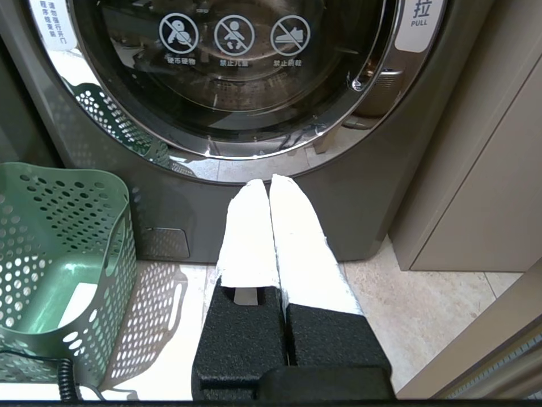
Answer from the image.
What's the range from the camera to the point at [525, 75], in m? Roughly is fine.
~0.54m.
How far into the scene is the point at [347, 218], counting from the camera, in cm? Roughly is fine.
~77cm.
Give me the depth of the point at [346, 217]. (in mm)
~774mm.
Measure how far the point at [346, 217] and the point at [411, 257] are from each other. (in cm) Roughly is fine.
~21cm.
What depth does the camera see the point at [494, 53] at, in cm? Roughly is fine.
~56cm.
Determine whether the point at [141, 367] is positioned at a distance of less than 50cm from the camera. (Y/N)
N.
